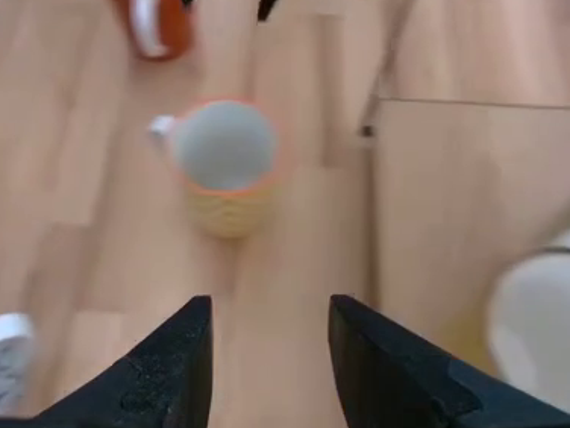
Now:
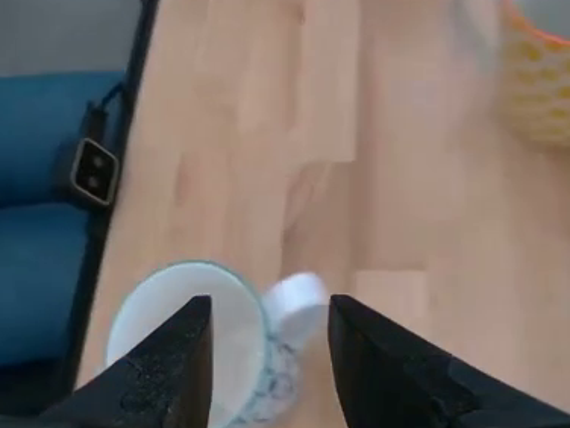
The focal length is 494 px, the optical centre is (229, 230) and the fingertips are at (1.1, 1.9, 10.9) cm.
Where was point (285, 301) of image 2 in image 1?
out of view
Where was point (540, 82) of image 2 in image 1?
[204, 200]
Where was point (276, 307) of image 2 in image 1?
out of view
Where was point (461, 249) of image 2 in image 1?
[150, 300]
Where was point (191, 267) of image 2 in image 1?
out of view
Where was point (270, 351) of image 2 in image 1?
out of view
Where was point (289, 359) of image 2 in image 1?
out of view
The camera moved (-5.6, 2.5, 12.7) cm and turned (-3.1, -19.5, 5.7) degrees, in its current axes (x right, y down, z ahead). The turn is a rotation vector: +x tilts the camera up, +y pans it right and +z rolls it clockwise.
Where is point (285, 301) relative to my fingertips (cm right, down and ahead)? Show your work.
Match in image 1: out of view, so can't triangulate
Estimated depth: about 22.3 cm
Right of the camera = (x - centre x) * depth / focal length = (285 - 229) * 22.3 / 494 = 2.5 cm
Down from the camera = (y - centre y) * depth / focal length = (301 - 230) * 22.3 / 494 = 3.2 cm
From the fingertips = (right, down, depth) - fingertips = (2.5, 3.2, 22.3) - (1.1, 1.9, 10.9) = (1.4, 1.3, 11.4) cm
Between the fingers? no
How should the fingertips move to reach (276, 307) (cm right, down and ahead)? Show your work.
Match in image 1: out of view, so can't triangulate
Estimated depth: about 22.1 cm
Right of the camera = (x - centre x) * depth / focal length = (276 - 229) * 22.1 / 494 = 2.1 cm
Down from the camera = (y - centre y) * depth / focal length = (307 - 230) * 22.1 / 494 = 3.4 cm
From the fingertips = (right, down, depth) - fingertips = (2.1, 3.4, 22.1) - (1.1, 1.9, 10.9) = (1.0, 1.5, 11.2) cm
Between the fingers? no
